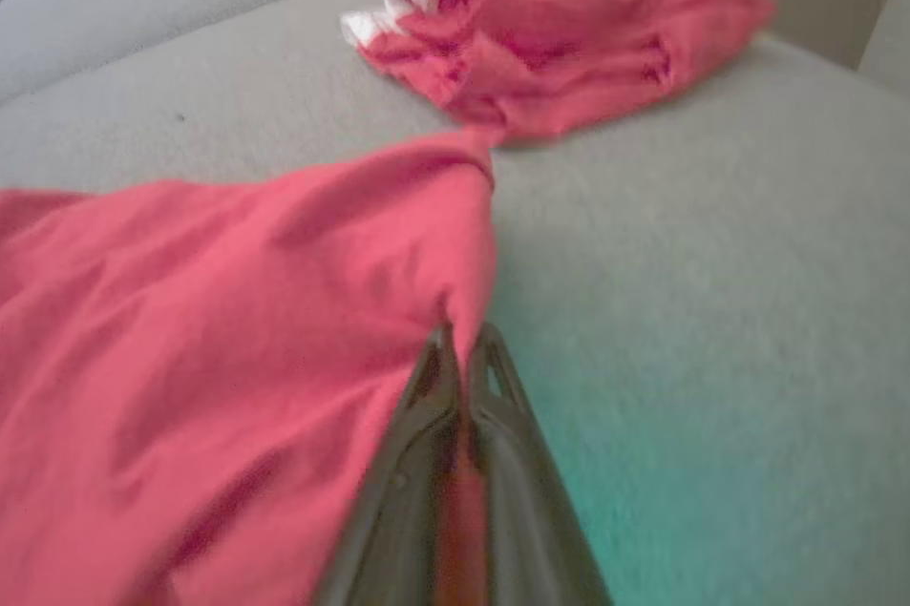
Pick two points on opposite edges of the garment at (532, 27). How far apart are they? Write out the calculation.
Physical size ≈ 20.1 cm
Edge pixels: (343, 27), (759, 27)
Size in pixels = 759 − 343 = 416 px
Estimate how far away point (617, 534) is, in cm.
10.4
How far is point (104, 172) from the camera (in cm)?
21.8
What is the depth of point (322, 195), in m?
0.140
